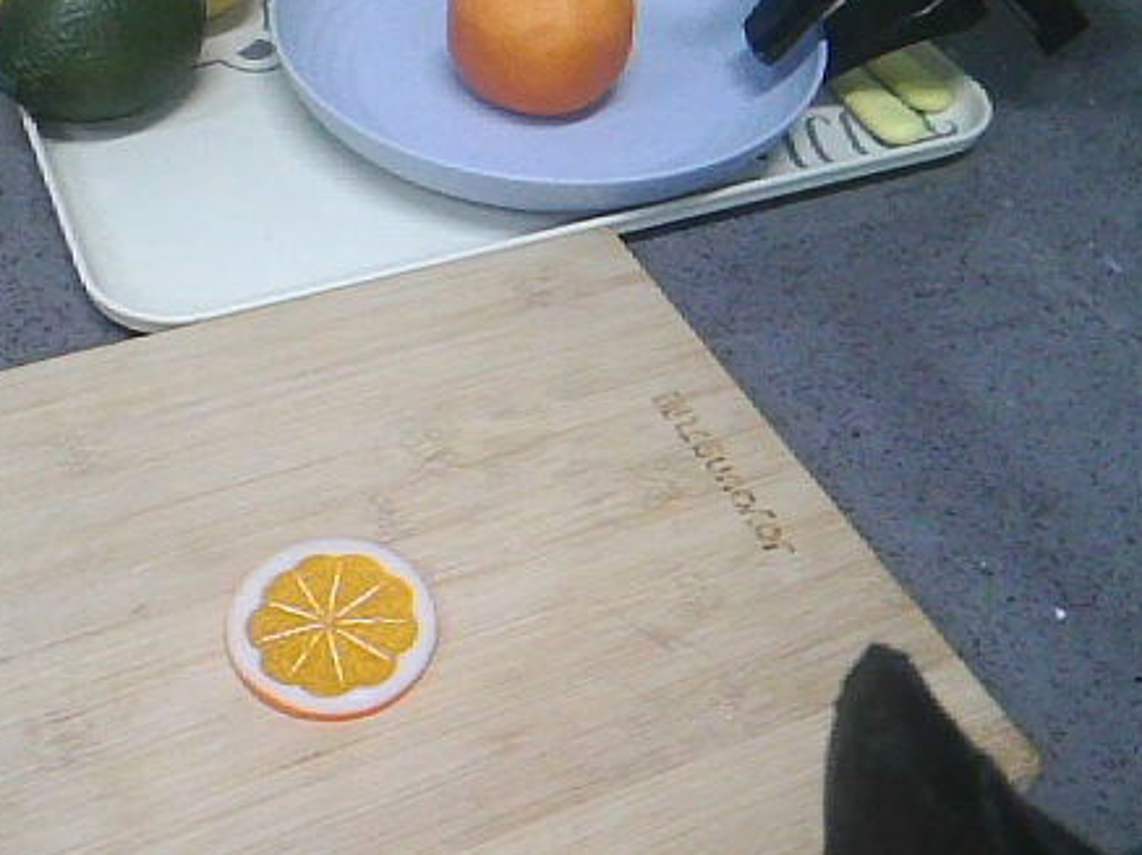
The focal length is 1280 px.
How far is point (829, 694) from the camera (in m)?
0.345
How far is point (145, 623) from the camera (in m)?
0.351
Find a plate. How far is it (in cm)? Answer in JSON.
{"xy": [696, 105], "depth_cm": 53.7}
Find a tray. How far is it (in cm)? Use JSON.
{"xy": [226, 207], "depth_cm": 48.8}
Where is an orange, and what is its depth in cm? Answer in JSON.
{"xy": [539, 14], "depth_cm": 48.1}
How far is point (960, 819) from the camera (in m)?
0.086
